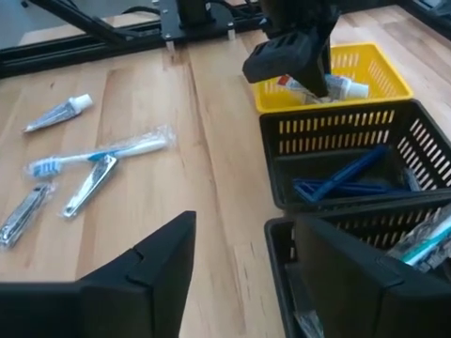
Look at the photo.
Input: Horizontally in the frame, is the hand to the right or left of the black basket at pixel (318,139)?
Output: left
Input: Up or down: where is the yellow basket at pixel (360,61) in the image relative to the black basket at pixel (318,139)?
Output: up
Input: Does the yellow basket at pixel (360,61) show up to the right of the hand in the frame? Write 1 for yes and 0 for no.
Output: 1
Input: Would the fingertips undershoot the yellow basket at pixel (360,61) if the gripper advanced 130 mm? Write 1 for yes and 0 for no.
Output: 1
